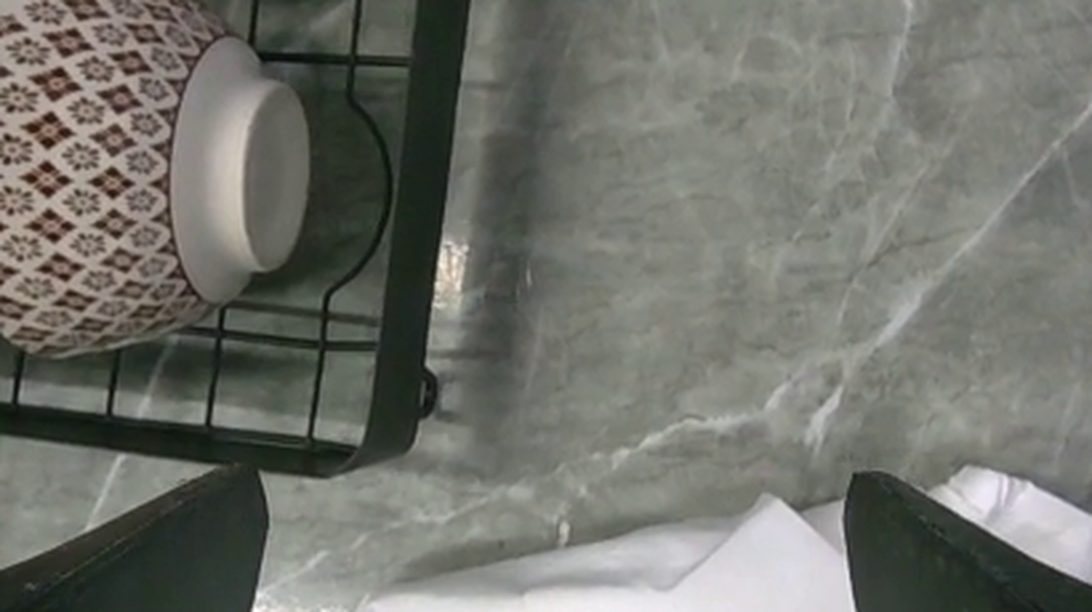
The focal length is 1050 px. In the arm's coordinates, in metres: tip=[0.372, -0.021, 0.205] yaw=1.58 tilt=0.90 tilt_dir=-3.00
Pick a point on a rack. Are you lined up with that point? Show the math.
Rack: pixel (307, 381)
Spot straight below the gripper: (679, 432)
Error right in the picture ~ -0.128 m
Error up in the picture ~ 0.016 m
Picture right, in the arm's axes = (cos(yaw), sin(yaw)) = (cos(1.58), sin(1.58)) = (-0.009, 1.000)
Picture up, in the arm's axes = (-sin(yaw), cos(yaw)) = (-1.000, -0.009)
Move = error right * picture right + error up * picture up = -0.128 * (-0.009, 1.000) + 0.016 * (-1.000, -0.009) = (-0.015, -0.128) m
Goal = tip + move = (0.372, -0.021) + (-0.015, -0.128) = (0.357, -0.149) m
Length of the move = sqrt((-0.015)**2 + (-0.128)**2) = 0.129 m
Lined up (within 0.02 m)? 0.129 >= 0.02, so no
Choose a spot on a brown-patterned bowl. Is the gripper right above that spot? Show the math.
Brown-patterned bowl: pixel (123, 150)
Spot straight below the gripper: (679, 432)
Error right in the picture ~ -0.125 m
Error up in the picture ~ 0.073 m
Picture right, in the arm's axes = (cos(yaw), sin(yaw)) = (cos(1.58), sin(1.58)) = (-0.009, 1.000)
Picture up, in the arm's axes = (-sin(yaw), cos(yaw)) = (-1.000, -0.009)
Move = error right * picture right + error up * picture up = -0.125 * (-0.009, 1.000) + 0.073 * (-1.000, -0.009) = (-0.072, -0.126) m
Goal = tip + move = (0.372, -0.021) + (-0.072, -0.126) = (0.300, -0.147) m
Length of the move = sqrt((-0.072)**2 + (-0.126)**2) = 0.145 m
Lined up (within 0.02 m)? 0.145 >= 0.02, so no
